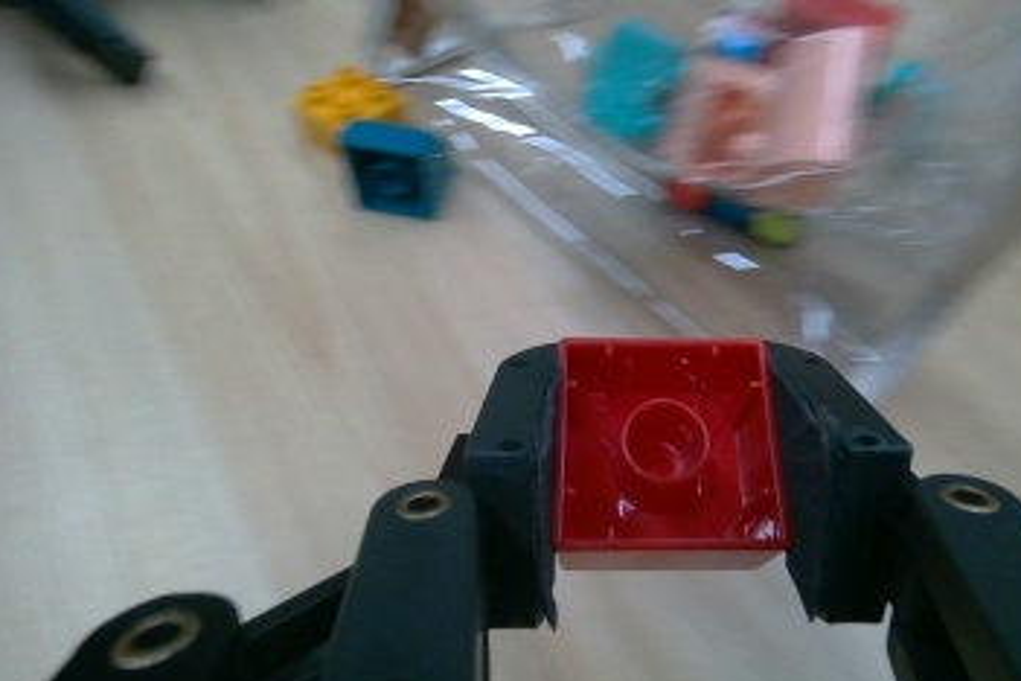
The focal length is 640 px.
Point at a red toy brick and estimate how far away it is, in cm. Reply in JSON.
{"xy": [670, 484], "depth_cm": 8.6}
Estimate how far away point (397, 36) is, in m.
0.26
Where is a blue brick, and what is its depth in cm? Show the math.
Pixel: (399, 158)
Endpoints: (349, 161), (446, 178)
Apparent span = √((446 − 349)² + (178 − 161)²) = 98 px
Physical span ≈ 3.4 cm
Depth = focal length × physical span ÷ apparent span = 640 × 3.4 ÷ 98 = 22.2 cm
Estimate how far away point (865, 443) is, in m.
0.07
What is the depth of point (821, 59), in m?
0.15
